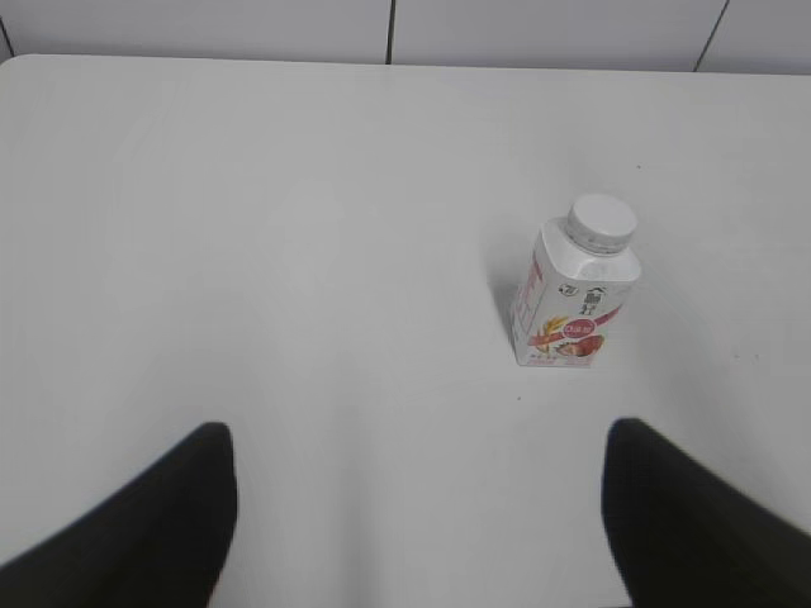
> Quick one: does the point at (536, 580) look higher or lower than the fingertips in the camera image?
lower
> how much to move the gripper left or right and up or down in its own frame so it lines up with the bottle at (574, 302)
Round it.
right by 9cm / down by 6cm
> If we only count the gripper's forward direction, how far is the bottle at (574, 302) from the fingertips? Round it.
23cm
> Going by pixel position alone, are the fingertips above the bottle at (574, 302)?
no
